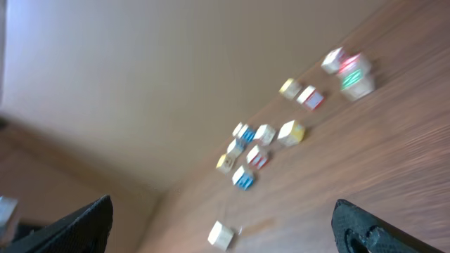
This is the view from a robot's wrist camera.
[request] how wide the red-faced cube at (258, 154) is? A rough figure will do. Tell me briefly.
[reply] The physical width of the red-faced cube at (258, 154) comes out to 4 centimetres.
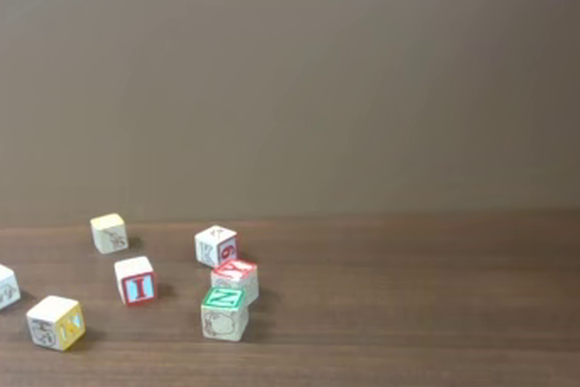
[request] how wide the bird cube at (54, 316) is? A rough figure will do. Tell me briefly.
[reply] The physical width of the bird cube at (54, 316) comes out to 4 centimetres.
